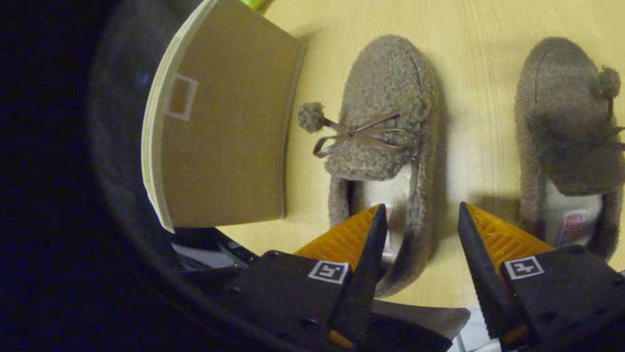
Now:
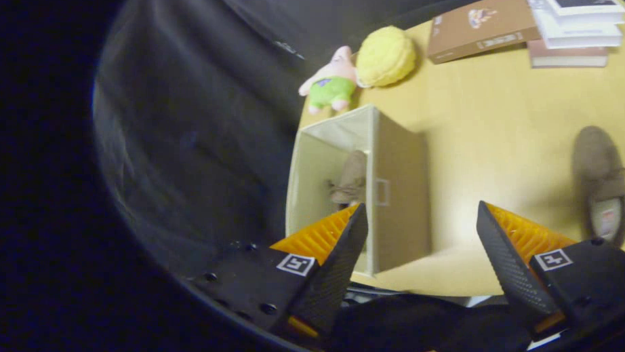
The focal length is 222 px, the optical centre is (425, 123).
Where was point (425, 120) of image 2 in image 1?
[315, 22]
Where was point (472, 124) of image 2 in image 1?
[367, 27]
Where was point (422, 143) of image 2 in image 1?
[301, 49]
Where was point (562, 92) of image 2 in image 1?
[515, 2]
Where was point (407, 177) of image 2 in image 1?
[248, 90]
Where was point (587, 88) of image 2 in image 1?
[554, 6]
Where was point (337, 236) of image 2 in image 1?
on the gripper
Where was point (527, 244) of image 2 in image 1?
on the gripper
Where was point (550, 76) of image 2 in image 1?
out of view
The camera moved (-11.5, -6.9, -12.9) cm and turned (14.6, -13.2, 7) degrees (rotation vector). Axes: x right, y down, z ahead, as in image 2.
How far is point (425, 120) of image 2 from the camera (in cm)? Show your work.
In image 1: (315, 22)
Lens distortion: too large to triangulate
Estimated depth ≈ 47.9 cm
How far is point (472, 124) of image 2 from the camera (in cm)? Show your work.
In image 1: (367, 27)
Lens distortion: too large to triangulate
Estimated depth ≈ 42.6 cm
